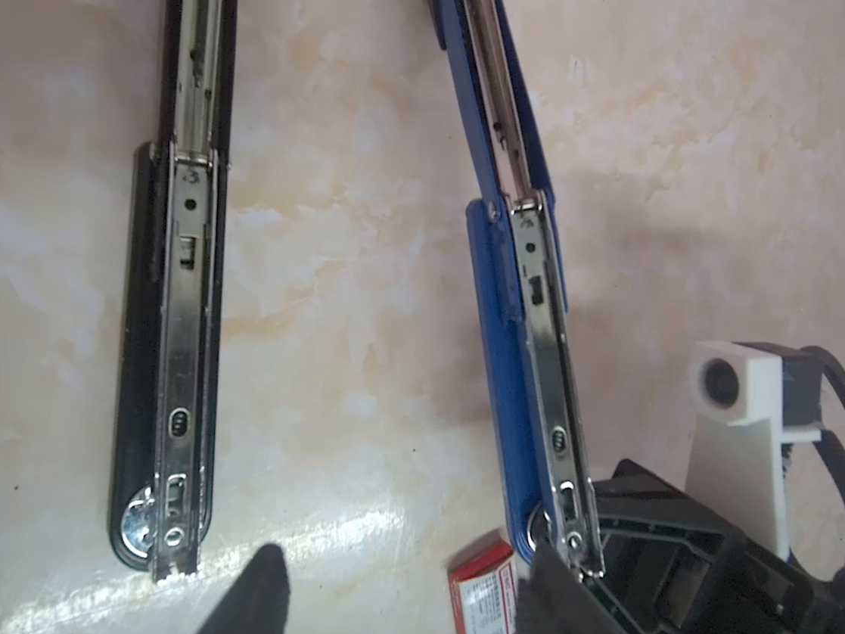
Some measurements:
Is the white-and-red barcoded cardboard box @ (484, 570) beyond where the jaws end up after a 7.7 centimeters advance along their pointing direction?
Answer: Yep
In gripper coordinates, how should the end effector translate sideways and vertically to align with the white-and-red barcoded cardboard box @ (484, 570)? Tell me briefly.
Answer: Go 4.7 centimeters right and 16.9 centimeters down.
